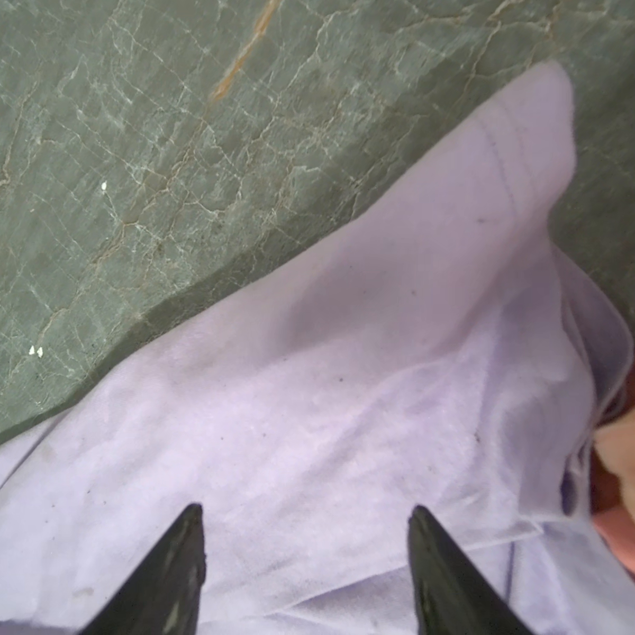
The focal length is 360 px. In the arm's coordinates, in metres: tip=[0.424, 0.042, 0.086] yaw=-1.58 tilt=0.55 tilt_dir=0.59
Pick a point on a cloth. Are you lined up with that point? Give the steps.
Cloth: pixel (468, 398)
Where the gripper would land: (350, 441)
Error right in the image ~ 0.047 m
Error up in the image ~ 0.020 m
Image right, in the arm's axes = (cos(yaw), sin(yaw)) = (cos(-1.58), sin(-1.58)) = (-0.009, -1.000)
Image up, in the arm's axes = (-sin(yaw), cos(yaw)) = (1.000, -0.009)
Move = error right * image right + error up * image up = 0.047 * (-0.009, -1.000) + 0.020 * (1.000, -0.009) = (0.020, -0.047) m
Target = tip + move = (0.424, 0.042) + (0.020, -0.047) = (0.444, -0.005) m
Length of the move = sqrt(0.020**2 + (-0.047)**2) = 0.051 m
Lined up (within 0.02 m)? 0.051 >= 0.02, so no
